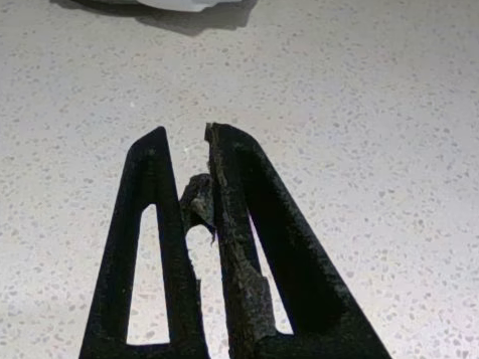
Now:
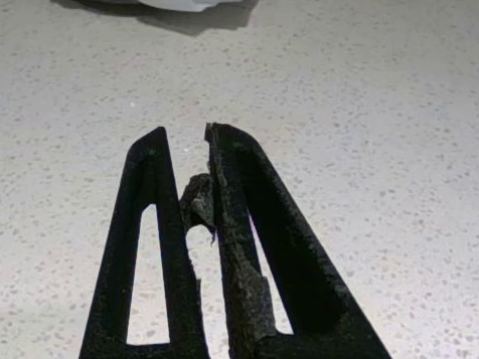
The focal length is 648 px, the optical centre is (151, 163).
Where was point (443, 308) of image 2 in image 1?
[443, 308]
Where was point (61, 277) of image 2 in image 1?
[61, 278]
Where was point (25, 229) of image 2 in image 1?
[24, 230]
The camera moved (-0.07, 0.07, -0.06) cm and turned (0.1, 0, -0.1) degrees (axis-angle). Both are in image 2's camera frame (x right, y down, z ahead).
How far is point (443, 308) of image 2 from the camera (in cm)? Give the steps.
Match in image 1: (443, 308)
Lens distortion: small
Without the rotation = (443, 308) rotated by (-0.1, 0, 0.1) degrees = (443, 310)
Disparity in y = 310 - 308 = 2 px, too small to triangulate
Depth by eye ≈ 31.9 cm
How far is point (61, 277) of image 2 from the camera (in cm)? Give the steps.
Match in image 1: (61, 278)
Lens distortion: small
Without the rotation = (61, 278) rotated by (-0.1, 0, 0.1) degrees = (61, 279)
Disparity in y = 279 - 277 = 2 px, too small to triangulate
Depth by eye ≈ 34.4 cm
